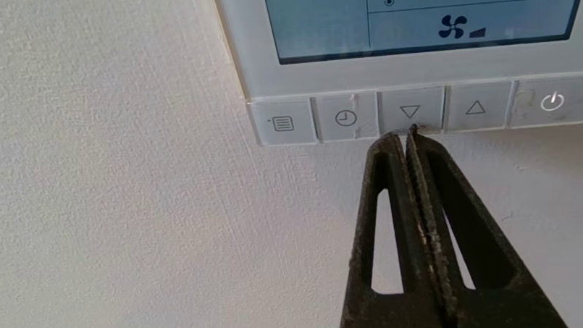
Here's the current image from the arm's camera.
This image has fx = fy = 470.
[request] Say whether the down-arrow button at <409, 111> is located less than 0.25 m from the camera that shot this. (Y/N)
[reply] Y
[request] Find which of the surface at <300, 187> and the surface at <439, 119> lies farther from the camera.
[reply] The farther one is the surface at <300, 187>.
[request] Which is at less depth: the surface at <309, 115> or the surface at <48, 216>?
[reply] The surface at <309, 115> is the nearer one.
